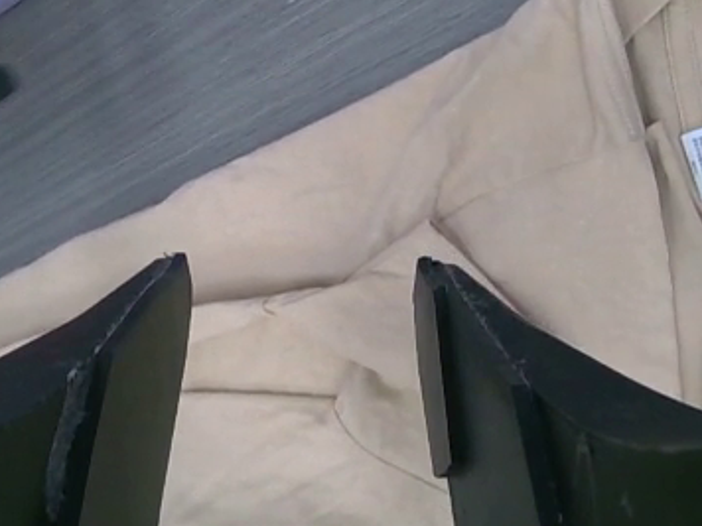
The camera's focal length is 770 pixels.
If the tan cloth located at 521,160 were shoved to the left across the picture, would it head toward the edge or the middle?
the middle
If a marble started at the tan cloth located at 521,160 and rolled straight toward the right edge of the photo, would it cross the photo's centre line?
no
